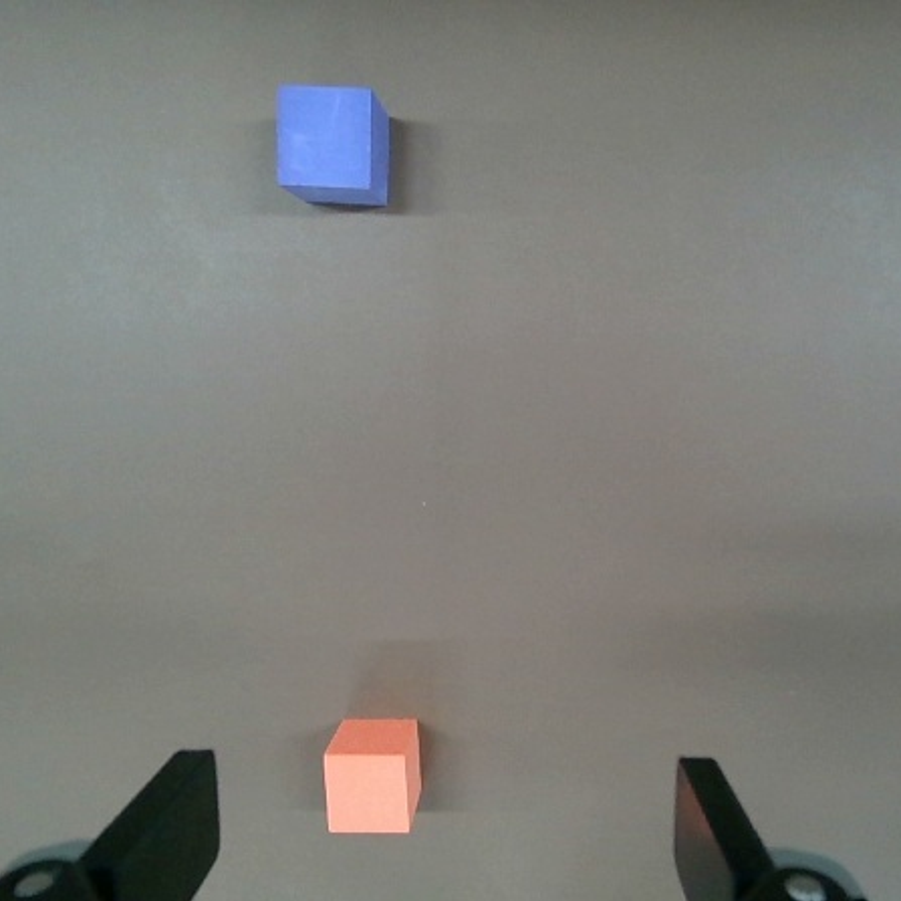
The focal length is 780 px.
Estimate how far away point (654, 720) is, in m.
0.61
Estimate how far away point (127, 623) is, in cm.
61.4
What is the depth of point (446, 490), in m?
0.59
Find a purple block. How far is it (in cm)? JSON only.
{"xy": [333, 142], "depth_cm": 49.2}
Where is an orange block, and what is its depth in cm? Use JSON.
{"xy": [373, 775], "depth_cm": 56.8}
